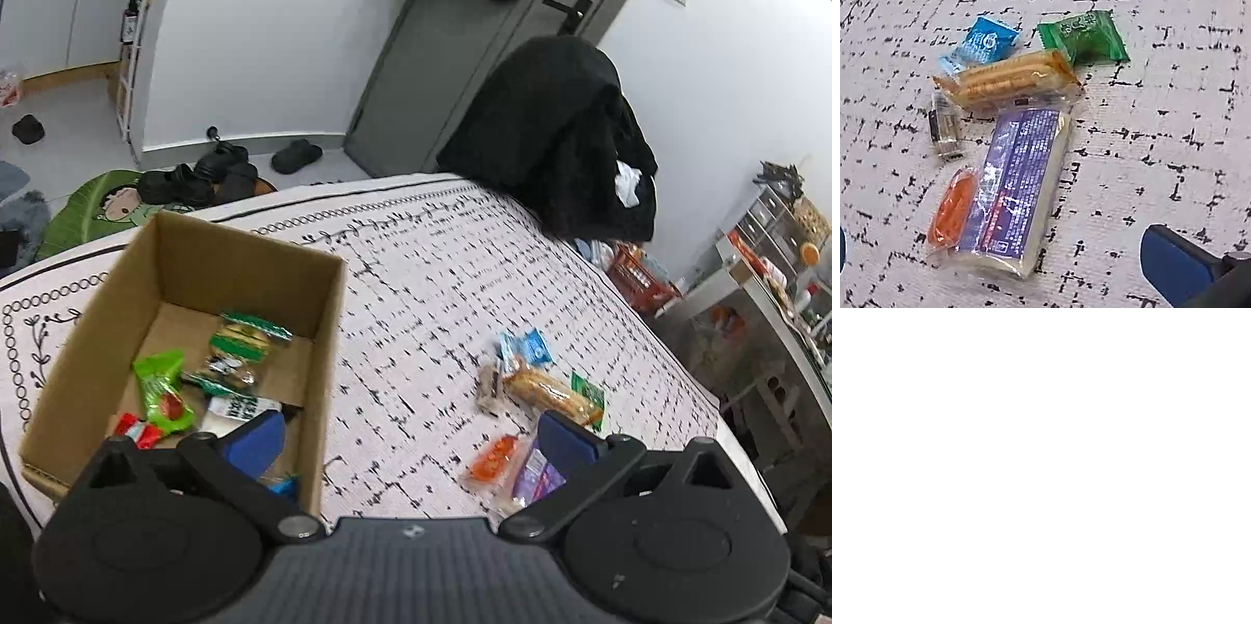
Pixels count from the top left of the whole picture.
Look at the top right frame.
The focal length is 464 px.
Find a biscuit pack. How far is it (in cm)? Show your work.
Location: (1009, 80)
Edges: (947, 97), (1074, 70)
Size in pixels = sqrt((1074 - 947)^2 + (97 - 70)^2) = 130 px
Actual size: about 9.1 cm
Depth = focal length * actual size / size in pixels = 464 * 9.1 / 130 = 32.5 cm
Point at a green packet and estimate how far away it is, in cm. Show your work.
Location: (1082, 38)
Edges: (1075, 15), (1088, 64)
Size in pixels = sqrt((1088 - 1075)^2 + (64 - 15)^2) = 51 px
Actual size: about 3.7 cm
Depth = focal length * actual size / size in pixels = 464 * 3.7 / 51 = 33.7 cm
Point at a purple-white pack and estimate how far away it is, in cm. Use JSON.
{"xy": [1022, 191], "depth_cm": 25.2}
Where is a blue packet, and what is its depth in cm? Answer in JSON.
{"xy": [986, 43], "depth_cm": 36.5}
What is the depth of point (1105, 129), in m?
0.283
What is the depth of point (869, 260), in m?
0.300
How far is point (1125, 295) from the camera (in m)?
0.212
